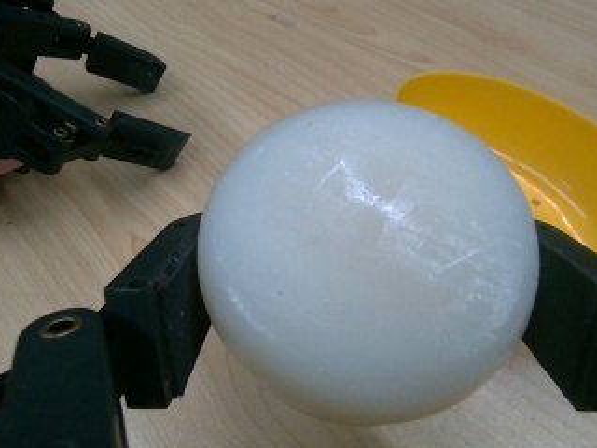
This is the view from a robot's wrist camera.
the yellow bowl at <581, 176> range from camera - 6.9 inches
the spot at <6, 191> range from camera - 8.8 inches
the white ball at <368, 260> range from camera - 2.7 inches
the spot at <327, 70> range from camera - 10.8 inches
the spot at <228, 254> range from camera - 2.8 inches
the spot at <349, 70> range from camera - 10.8 inches
